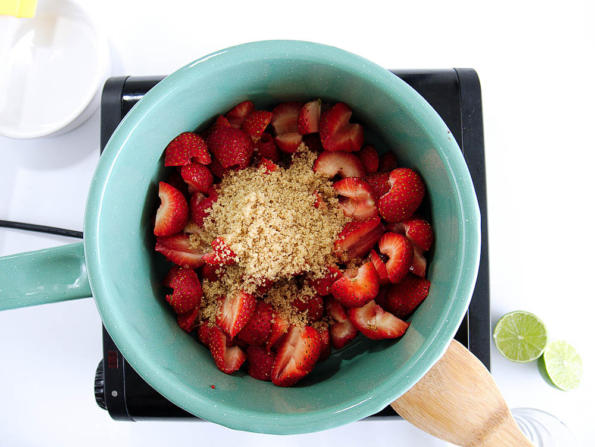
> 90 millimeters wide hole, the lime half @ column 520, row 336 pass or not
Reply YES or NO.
YES
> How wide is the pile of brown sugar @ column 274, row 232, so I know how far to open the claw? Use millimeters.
86 millimeters
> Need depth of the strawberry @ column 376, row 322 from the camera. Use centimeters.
47.1 centimeters
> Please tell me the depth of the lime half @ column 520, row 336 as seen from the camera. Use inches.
22.8 inches
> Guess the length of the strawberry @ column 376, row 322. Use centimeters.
3.8 centimeters
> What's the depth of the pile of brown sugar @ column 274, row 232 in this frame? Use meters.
0.465 meters
